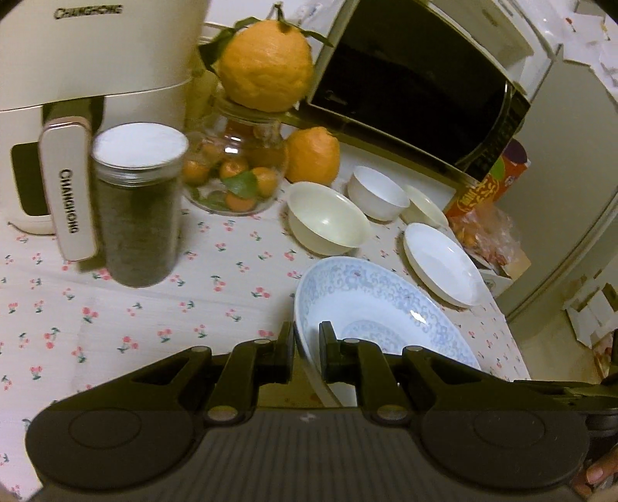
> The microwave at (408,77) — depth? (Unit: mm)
368 millimeters
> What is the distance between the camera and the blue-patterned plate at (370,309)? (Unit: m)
0.227 meters
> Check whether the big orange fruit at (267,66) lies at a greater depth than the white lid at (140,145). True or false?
true
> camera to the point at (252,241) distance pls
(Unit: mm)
311 millimeters
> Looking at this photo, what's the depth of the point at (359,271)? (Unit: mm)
232 millimeters
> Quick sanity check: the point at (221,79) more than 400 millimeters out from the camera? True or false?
false
